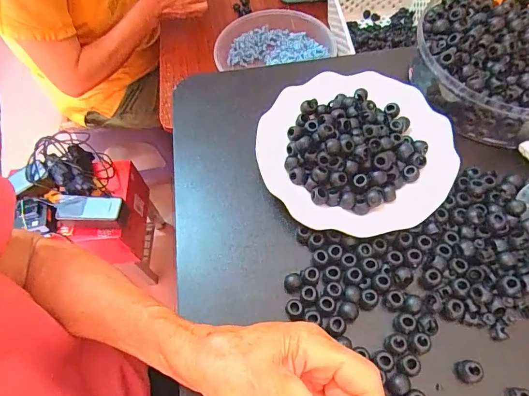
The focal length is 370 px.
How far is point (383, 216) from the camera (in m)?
0.344
